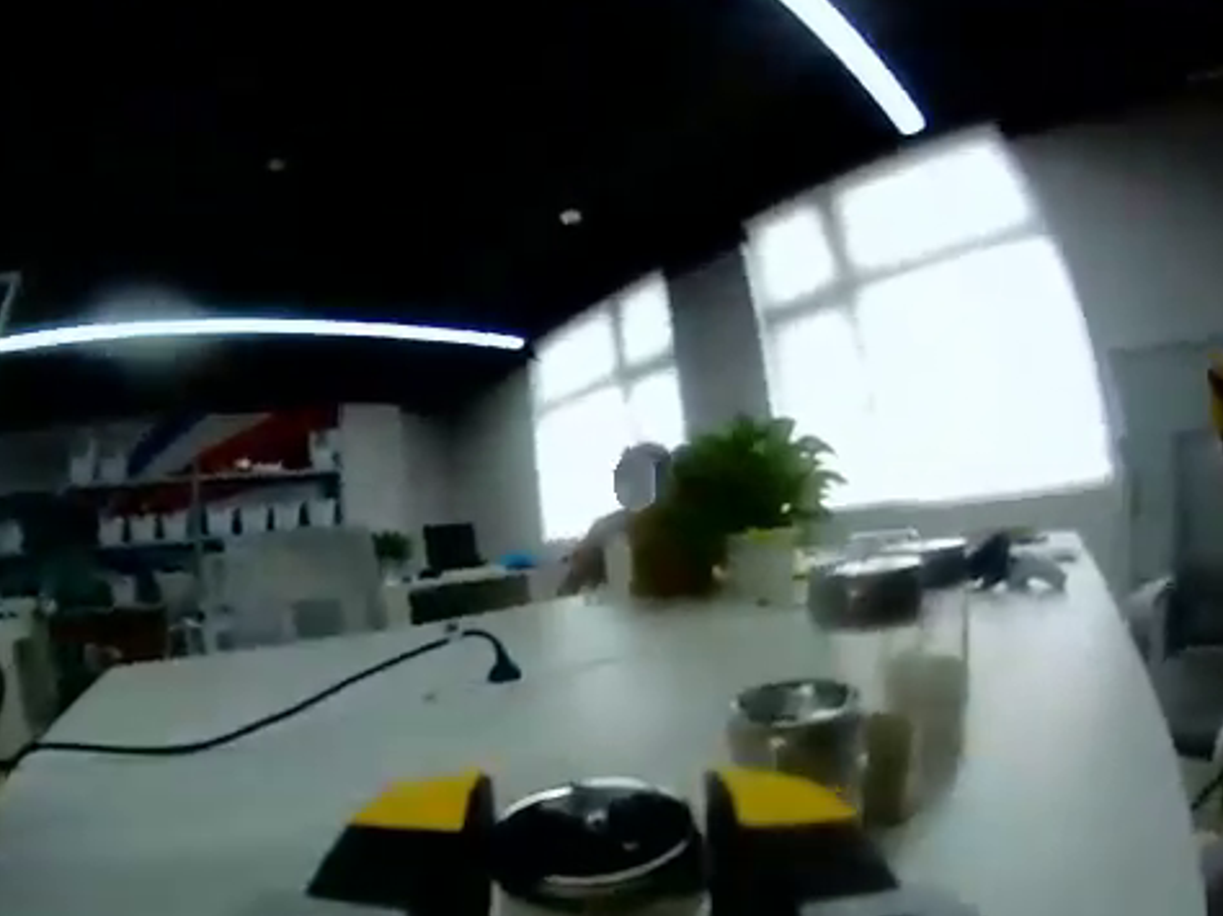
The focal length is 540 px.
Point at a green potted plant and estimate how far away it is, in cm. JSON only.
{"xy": [746, 481], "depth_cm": 105.4}
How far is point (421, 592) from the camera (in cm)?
290.5
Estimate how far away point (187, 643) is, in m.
2.02
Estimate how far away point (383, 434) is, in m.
5.29
